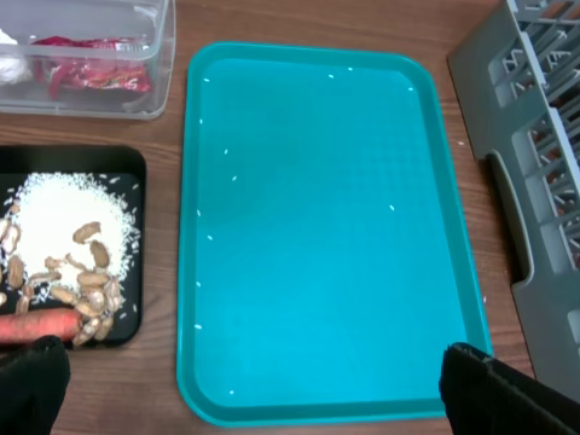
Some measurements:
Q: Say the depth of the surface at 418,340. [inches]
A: 15.7 in
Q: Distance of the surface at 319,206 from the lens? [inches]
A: 16.8 in
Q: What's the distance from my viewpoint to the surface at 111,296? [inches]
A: 13.6 in
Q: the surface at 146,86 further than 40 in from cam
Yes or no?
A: no
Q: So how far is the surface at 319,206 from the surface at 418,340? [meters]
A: 0.166 m
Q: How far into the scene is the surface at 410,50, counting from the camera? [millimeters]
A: 538 mm
